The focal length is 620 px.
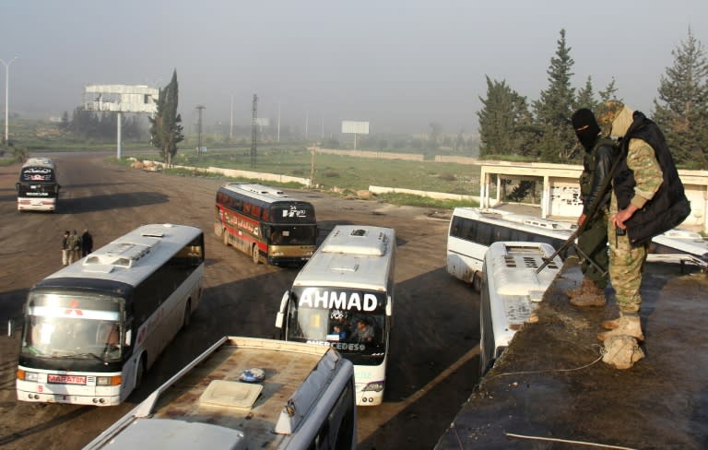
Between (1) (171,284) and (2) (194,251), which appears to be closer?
(1) (171,284)

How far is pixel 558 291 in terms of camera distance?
784 centimetres

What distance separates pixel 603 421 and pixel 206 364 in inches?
185

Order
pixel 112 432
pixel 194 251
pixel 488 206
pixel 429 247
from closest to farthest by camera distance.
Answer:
pixel 112 432 < pixel 194 251 < pixel 429 247 < pixel 488 206

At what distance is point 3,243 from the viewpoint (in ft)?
95.2

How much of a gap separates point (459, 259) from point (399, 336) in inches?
305

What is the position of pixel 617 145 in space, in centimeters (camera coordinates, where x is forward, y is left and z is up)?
(593, -250, 76)

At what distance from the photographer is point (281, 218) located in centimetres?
2547

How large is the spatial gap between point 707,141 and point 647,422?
44.2 meters

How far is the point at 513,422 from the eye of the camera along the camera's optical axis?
4137 mm

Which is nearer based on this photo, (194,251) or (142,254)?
(142,254)

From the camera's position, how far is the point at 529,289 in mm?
11438

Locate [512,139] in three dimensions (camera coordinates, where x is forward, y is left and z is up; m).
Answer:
(52.72, -13.37, 7.21)

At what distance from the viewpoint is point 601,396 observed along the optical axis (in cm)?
457

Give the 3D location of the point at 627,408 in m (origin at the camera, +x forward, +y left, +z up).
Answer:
(4.36, -1.91, -1.29)

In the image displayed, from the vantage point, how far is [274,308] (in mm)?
19734

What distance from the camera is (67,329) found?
11305 mm

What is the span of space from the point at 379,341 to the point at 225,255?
57.8ft

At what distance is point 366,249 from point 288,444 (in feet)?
31.7

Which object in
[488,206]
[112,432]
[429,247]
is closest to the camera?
[112,432]

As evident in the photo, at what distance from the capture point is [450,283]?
24625mm

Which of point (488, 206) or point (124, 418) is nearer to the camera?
point (124, 418)

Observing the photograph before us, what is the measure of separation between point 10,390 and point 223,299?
28.7ft
